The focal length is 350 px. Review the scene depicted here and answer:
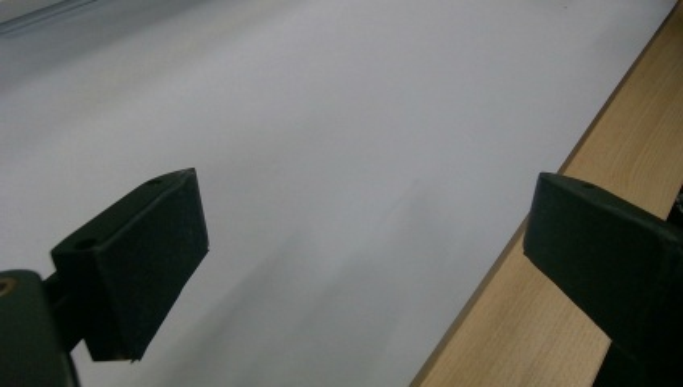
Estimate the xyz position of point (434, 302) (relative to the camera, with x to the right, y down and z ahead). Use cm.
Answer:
(3.4, 4.0, 12.9)

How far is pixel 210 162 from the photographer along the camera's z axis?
152 millimetres

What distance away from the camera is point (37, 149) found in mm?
147

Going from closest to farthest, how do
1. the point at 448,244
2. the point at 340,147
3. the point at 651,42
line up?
the point at 448,244 < the point at 340,147 < the point at 651,42

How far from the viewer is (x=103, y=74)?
172 millimetres

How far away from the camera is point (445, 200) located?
0.153m

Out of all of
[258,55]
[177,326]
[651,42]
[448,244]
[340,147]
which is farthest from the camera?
[651,42]

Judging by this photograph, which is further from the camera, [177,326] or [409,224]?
[409,224]

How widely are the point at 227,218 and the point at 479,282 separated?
0.333 feet

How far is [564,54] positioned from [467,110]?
0.306ft

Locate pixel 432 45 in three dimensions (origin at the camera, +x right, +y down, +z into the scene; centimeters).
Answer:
(5.5, -8.9, 21.0)

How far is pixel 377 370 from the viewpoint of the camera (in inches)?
4.54

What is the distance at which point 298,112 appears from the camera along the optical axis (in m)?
0.172

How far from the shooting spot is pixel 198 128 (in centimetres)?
16.1

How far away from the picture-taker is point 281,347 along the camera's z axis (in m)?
0.116

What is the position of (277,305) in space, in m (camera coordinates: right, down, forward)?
(-0.022, 0.039, 0.123)

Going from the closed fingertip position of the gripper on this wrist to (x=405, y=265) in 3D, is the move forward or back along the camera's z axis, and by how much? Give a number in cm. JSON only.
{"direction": "forward", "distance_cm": 2.4}

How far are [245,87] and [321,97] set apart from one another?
3.9cm

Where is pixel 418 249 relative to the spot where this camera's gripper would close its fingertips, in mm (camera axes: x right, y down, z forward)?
(21, 20, 28)

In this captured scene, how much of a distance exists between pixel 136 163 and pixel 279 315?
0.090 metres

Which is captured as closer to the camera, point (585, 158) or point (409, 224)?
point (409, 224)

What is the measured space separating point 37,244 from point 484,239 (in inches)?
6.73

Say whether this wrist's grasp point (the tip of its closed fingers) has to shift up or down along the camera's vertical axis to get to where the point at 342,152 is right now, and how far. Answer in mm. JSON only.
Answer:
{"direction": "up", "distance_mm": 21}

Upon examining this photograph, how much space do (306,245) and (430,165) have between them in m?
0.070

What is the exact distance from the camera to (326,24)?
8.29 inches

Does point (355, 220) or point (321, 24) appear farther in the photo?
point (321, 24)

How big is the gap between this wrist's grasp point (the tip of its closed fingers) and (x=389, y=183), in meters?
0.045
